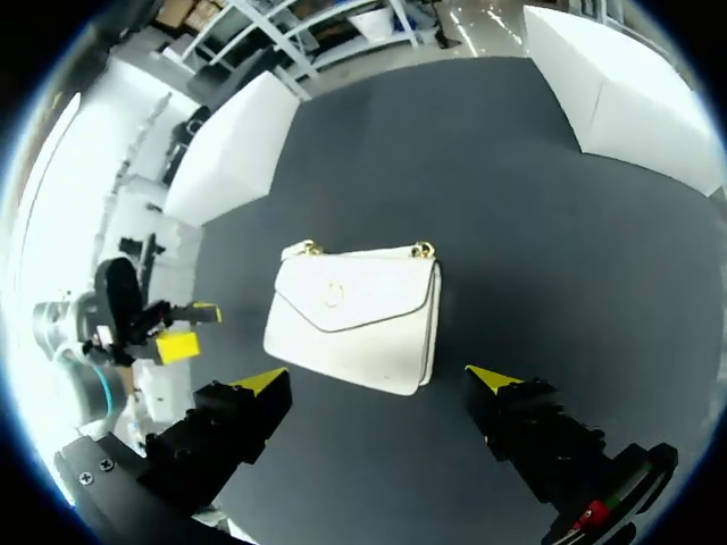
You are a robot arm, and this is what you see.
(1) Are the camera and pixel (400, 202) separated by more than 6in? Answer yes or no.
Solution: Yes.
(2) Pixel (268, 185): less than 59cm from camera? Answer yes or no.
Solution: Yes.
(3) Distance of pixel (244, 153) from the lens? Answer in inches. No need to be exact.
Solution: 15in.
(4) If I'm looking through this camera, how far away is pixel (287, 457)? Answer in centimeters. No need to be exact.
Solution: 30cm.
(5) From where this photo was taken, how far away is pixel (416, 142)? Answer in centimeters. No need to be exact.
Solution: 31cm.
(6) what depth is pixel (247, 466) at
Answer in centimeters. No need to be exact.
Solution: 35cm.
